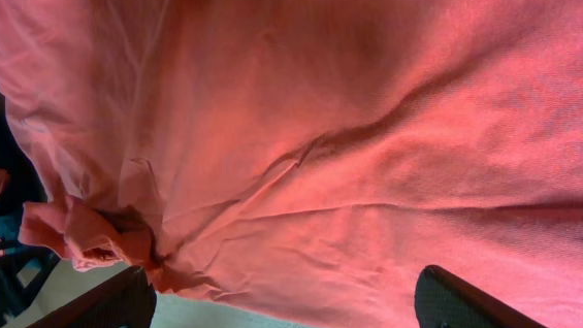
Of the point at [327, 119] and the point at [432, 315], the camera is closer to the point at [432, 315].
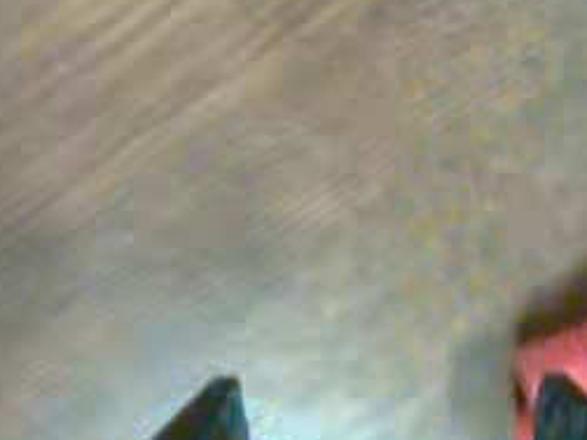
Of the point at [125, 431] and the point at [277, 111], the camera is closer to the point at [277, 111].
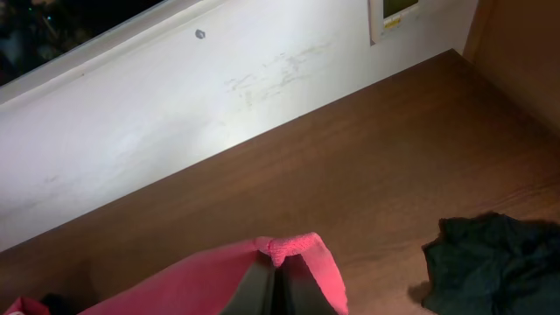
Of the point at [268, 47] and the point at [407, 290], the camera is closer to the point at [407, 290].
